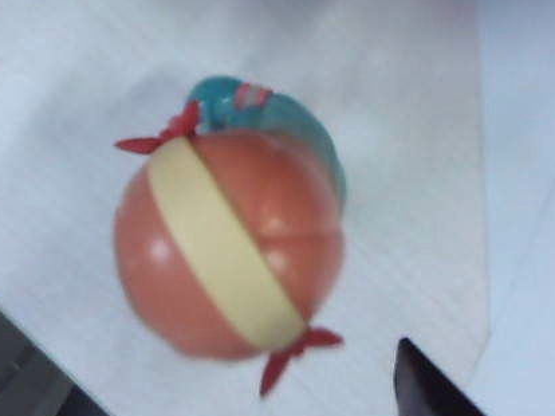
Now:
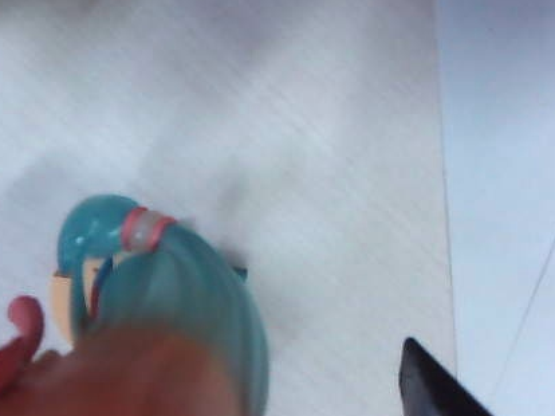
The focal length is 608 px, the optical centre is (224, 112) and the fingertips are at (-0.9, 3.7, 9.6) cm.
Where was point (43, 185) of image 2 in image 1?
[156, 89]
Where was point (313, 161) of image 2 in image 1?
[372, 79]
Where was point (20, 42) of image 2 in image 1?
out of view
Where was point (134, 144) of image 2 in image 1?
[229, 59]
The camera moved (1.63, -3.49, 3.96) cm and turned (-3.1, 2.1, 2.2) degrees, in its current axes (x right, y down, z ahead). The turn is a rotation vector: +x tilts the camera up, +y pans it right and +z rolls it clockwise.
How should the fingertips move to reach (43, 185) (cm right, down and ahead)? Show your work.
In image 1: (156, 89)
Lens distortion: small
Without the rotation = (156, 89) rotated by (3.1, -2.1, -2.2) degrees = (132, 59)
Parallax in y = 59 - 185 = -126 px
Pixels from centre = 59 - 112 = -53 px
Depth = (focal length * move down - pixels from centre * move ahead) / parallax = (608 * (-3.49) - (-53) * 3.96) / (-126) = (-2121.92 - (-209.88)) / (-126) = -1912.04 / (-126) = 15.2 cm
Right of the camera = (x - centre x) * depth / focal length = (43 - 224) * 15.2 / 608 = -4.5 cm
Down from the camera = (y - centre y) * depth / focal length = (185 - 112) * 15.2 / 608 = 1.8 cm
From the fingertips = (right, down, depth) - fingertips = (-4.5, 1.8, 15.2) - (-0.9, 3.7, 9.6) = (-3.6, -1.9, 5.6) cm
Between the fingers? no
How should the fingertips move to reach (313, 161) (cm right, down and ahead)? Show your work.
In image 1: (372, 79)
Lens distortion: small
Without the rotation = (372, 79) rotated by (3.1, -2.1, -2.2) degrees = (347, 41)
Parallax in y = 41 - 161 = -120 px
Pixels from centre = 41 - 112 = -71 px
Depth = (focal length * move down - pixels from centre * move ahead) / parallax = (608 * (-3.49) - (-71) * 3.96) / (-120) = (-2121.92 - (-281.16)) / (-120) = -1840.76 / (-120) = 15.3 cm
Right of the camera = (x - centre x) * depth / focal length = (313 - 224) * 15.3 / 608 = 2.2 cm
Down from the camera = (y - centre y) * depth / focal length = (161 - 112) * 15.3 / 608 = 1.2 cm
From the fingertips = (right, down, depth) - fingertips = (2.2, 1.2, 15.3) - (-0.9, 3.7, 9.6) = (3.1, -2.5, 5.7) cm
Between the fingers? no
